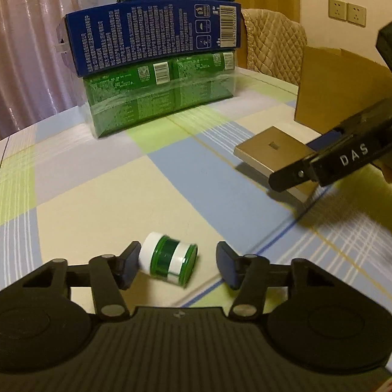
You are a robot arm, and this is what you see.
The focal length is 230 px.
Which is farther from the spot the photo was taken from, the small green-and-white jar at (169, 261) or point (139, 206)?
point (139, 206)
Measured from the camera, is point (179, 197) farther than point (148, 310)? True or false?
true
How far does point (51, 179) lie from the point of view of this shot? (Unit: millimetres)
236
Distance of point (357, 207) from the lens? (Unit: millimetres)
200
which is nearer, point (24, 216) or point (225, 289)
point (225, 289)
